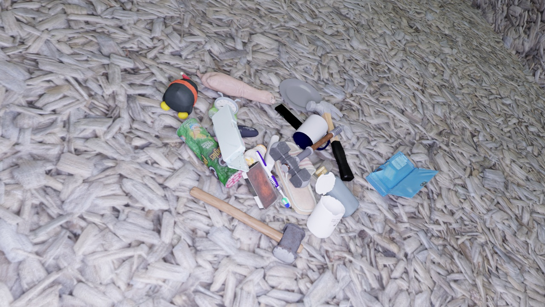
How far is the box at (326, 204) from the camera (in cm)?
108.0
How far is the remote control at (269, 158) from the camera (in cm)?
118.4
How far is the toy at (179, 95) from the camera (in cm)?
118.5
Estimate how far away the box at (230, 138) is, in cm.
107.8
